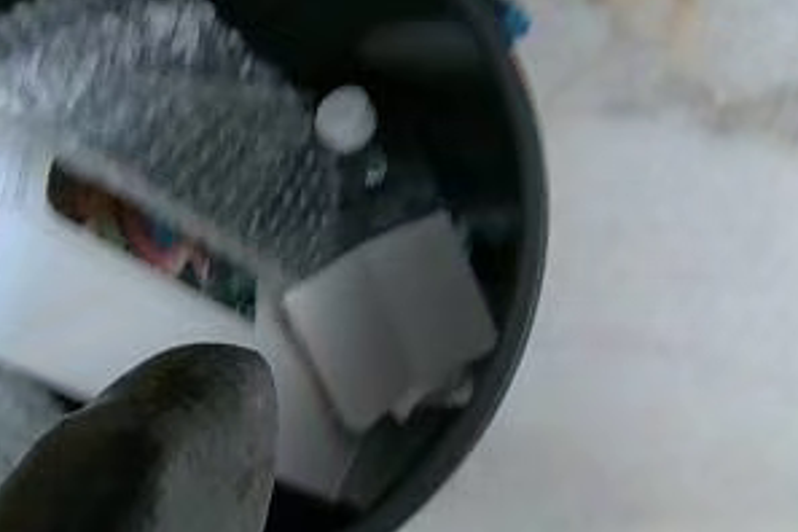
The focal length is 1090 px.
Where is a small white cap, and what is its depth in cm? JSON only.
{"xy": [345, 116], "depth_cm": 54.4}
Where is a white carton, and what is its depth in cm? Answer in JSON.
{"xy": [73, 302], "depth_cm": 47.6}
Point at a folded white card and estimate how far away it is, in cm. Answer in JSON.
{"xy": [396, 318], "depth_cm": 57.3}
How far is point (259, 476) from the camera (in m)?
0.10
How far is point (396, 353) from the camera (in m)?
0.58
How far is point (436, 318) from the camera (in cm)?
57.8
